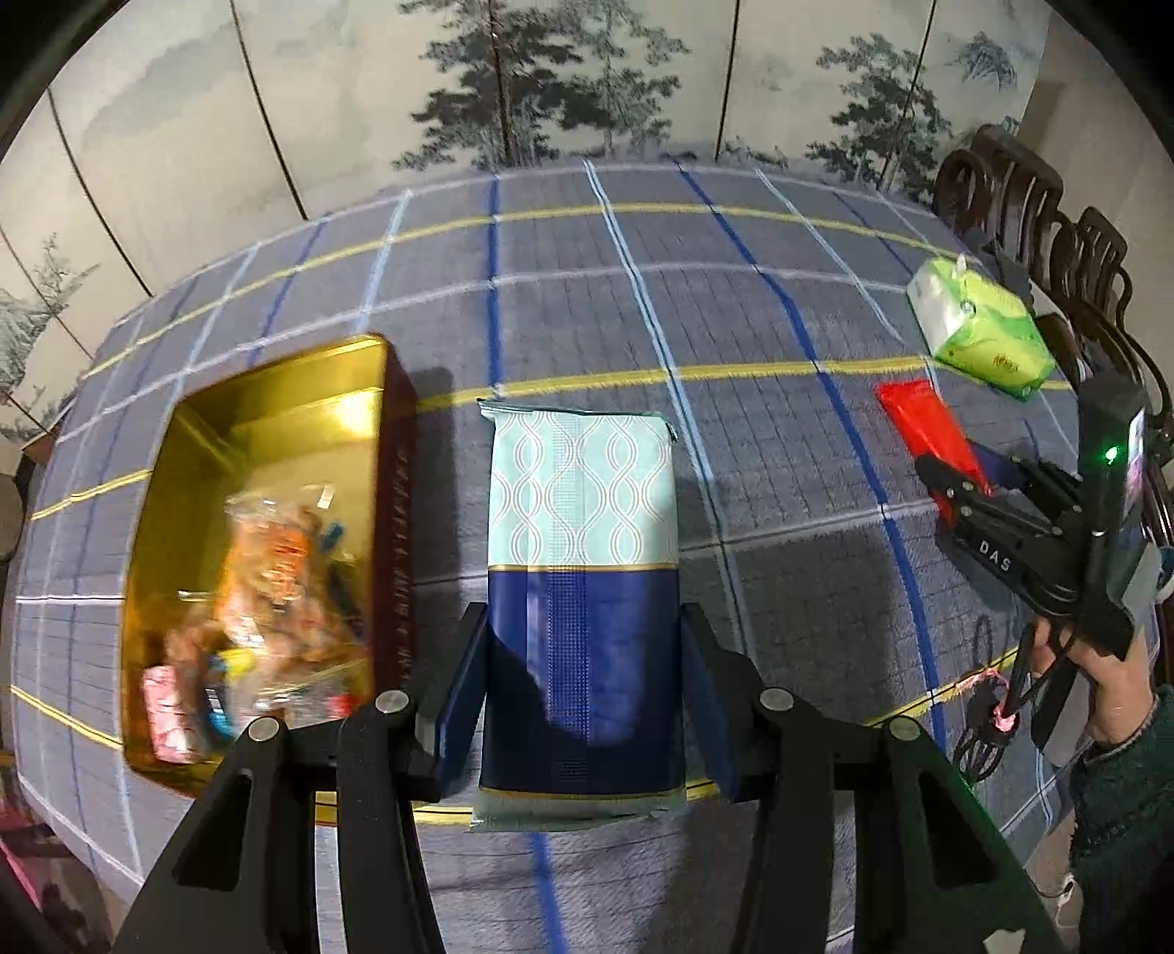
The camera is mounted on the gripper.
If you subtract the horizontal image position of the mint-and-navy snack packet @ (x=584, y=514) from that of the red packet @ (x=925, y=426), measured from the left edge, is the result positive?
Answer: yes
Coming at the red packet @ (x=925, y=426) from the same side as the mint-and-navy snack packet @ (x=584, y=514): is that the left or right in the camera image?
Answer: left
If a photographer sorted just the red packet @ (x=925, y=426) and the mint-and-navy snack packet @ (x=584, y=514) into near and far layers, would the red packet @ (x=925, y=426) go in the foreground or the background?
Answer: the background
